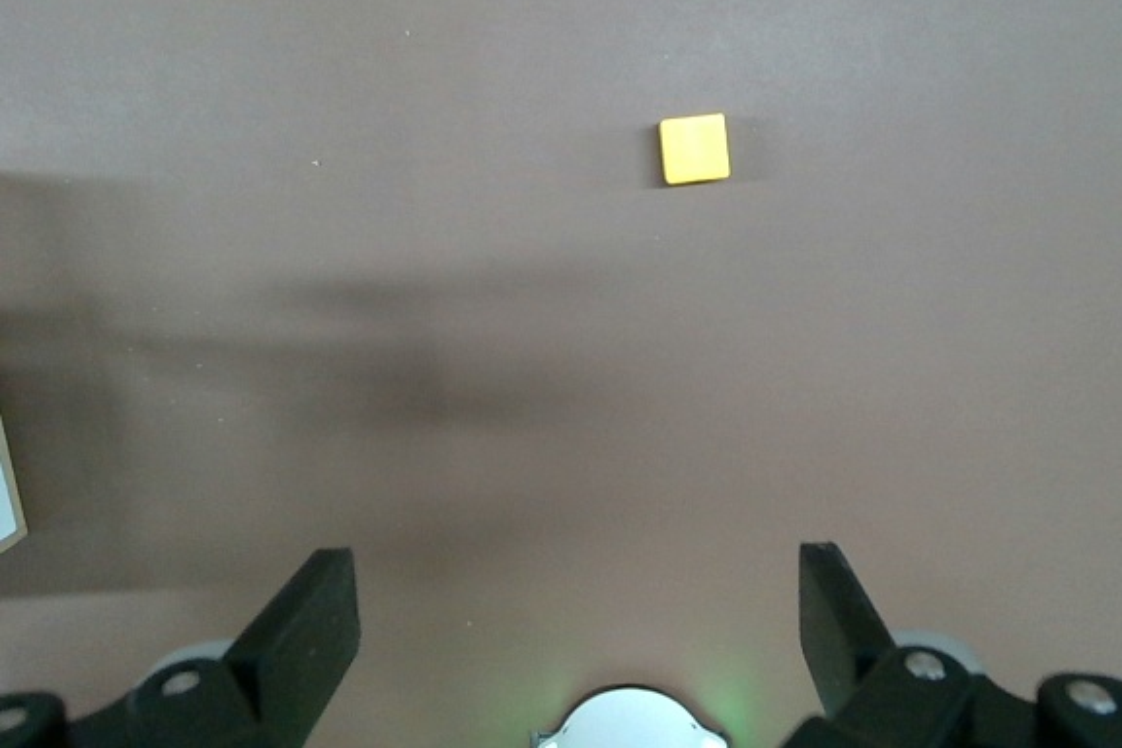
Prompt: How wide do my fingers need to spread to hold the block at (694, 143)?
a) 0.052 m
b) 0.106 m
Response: a)

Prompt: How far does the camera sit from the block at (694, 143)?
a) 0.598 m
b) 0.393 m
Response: a)

